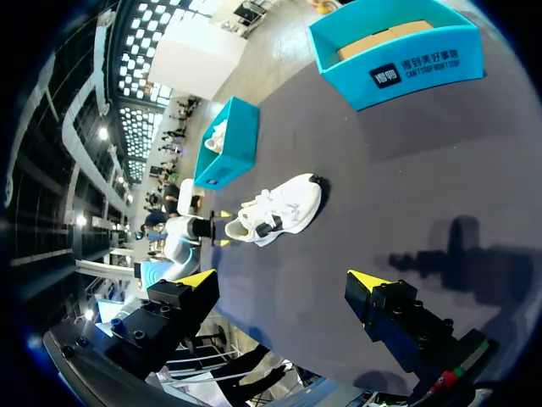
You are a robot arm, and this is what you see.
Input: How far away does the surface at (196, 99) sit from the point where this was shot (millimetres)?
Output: About 6077 mm
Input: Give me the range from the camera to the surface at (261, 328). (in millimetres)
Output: About 494 mm
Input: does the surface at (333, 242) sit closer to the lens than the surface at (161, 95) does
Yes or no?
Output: Yes
